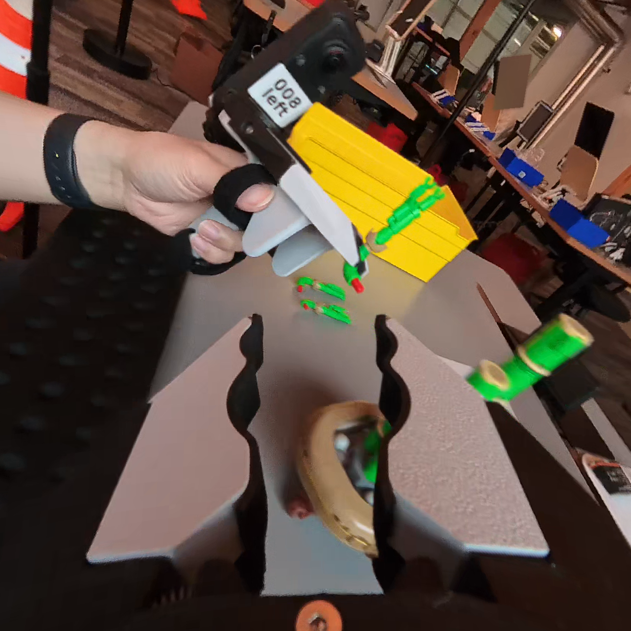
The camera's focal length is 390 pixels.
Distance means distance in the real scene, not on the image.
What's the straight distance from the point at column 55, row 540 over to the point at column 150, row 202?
roughly 10.4 inches
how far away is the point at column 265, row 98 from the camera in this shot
roughly 11.7 inches
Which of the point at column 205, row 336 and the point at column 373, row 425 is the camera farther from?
the point at column 205, row 336
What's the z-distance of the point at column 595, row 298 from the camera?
roughly 108.6 inches
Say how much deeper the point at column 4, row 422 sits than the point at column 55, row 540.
roughly 5.1 inches
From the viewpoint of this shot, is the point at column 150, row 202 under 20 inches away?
yes
